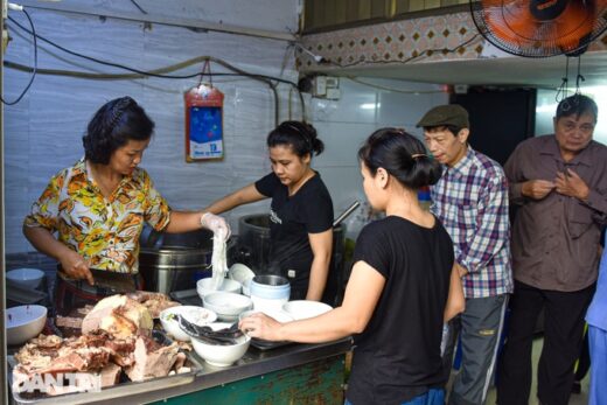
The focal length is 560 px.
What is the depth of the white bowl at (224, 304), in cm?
213.1
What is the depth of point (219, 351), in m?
1.83
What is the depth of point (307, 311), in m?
2.20
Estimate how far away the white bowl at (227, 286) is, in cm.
231.5
